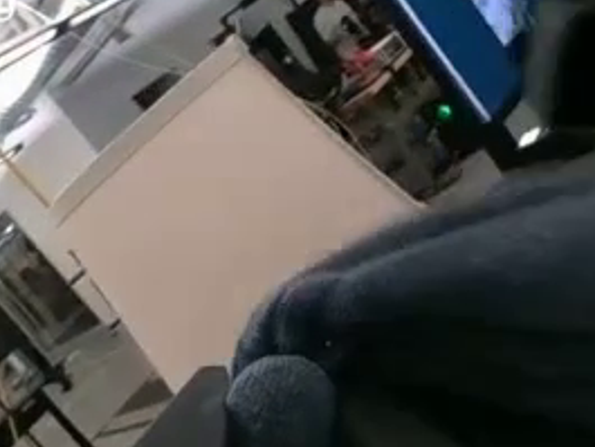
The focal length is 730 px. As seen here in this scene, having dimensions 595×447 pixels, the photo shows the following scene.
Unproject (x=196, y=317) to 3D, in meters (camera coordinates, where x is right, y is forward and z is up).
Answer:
(-0.075, 0.527, -0.069)

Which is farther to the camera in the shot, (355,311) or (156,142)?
(156,142)

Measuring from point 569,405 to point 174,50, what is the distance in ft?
16.625

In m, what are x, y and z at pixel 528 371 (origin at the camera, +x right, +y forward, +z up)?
(0.031, 0.103, -0.020)

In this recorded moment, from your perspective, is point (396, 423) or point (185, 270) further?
point (185, 270)

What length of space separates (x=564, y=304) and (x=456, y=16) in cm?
109.2

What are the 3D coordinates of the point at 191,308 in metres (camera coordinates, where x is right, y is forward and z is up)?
(-0.078, 0.526, -0.063)

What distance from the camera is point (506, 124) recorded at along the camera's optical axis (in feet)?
3.684

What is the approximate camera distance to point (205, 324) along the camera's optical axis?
1.730ft

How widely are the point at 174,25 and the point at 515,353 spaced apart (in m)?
5.121

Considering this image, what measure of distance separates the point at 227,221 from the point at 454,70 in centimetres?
68.7

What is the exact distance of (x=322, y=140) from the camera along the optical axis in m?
0.545

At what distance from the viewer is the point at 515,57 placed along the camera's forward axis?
3.841 ft

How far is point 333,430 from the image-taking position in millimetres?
89

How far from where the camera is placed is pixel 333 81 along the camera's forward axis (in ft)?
15.673

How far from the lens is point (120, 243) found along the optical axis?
1.698 feet

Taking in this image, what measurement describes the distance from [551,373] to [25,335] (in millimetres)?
2951

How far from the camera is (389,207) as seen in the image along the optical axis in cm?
53.9

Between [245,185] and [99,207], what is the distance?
4.13 inches

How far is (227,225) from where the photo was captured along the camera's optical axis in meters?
0.512

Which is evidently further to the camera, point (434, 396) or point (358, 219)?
point (358, 219)
